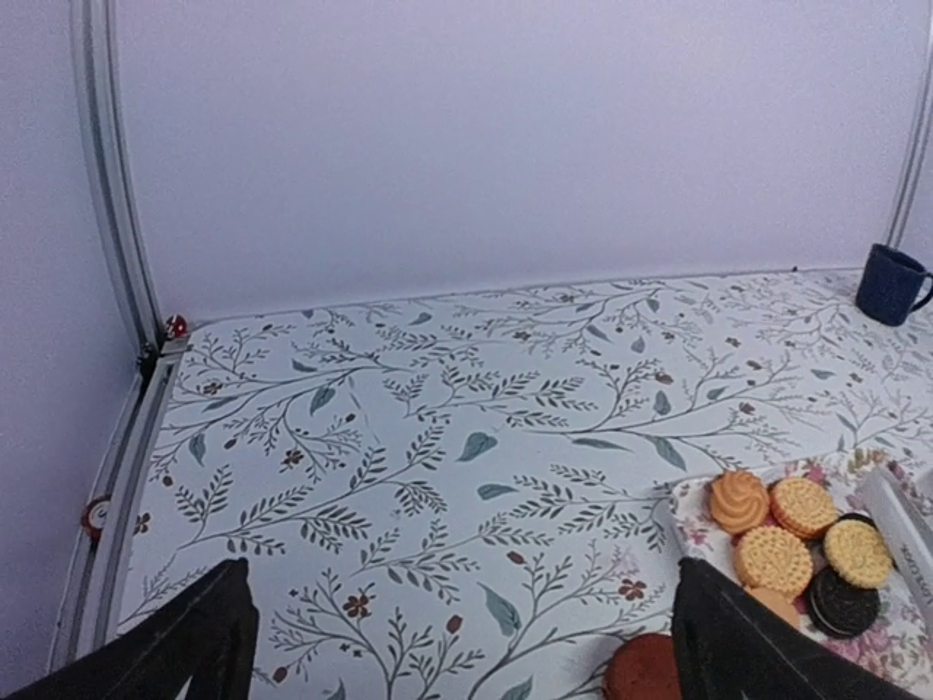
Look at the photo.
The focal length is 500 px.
Prompt: Lateral shift needed to align the end effector with the golden cookie at 773,560? (Unit: mm) Return JSON. Count left as positive.
Response: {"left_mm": -167}

Prompt: How far must the end effector move forward until its tips are level with the golden cookie at 773,560? (Unit: mm) Return JSON.
Response: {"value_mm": 82}

